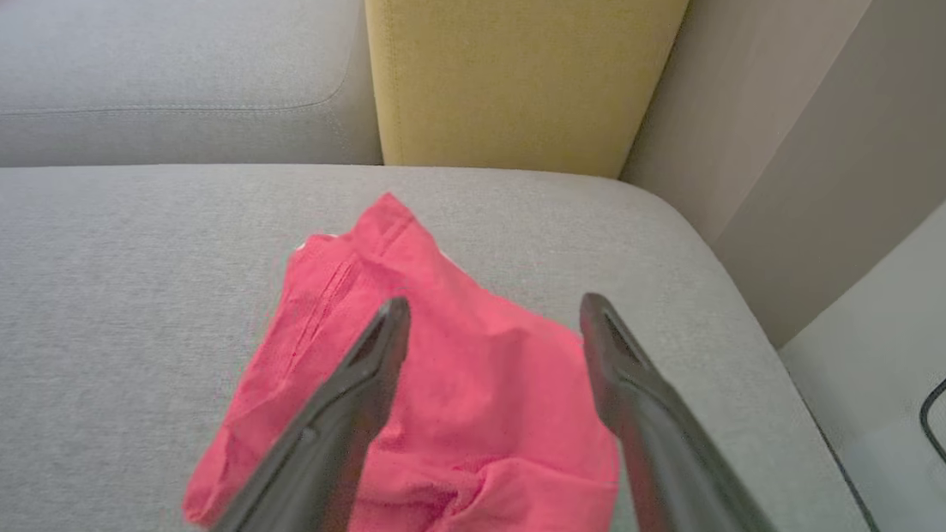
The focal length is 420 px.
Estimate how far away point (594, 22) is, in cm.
38.0
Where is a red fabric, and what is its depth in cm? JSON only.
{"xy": [490, 474], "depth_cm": 15.7}
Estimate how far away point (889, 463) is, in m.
0.48
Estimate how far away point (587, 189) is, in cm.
38.7
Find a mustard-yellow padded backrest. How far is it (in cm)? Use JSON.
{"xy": [524, 19], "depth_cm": 37.0}
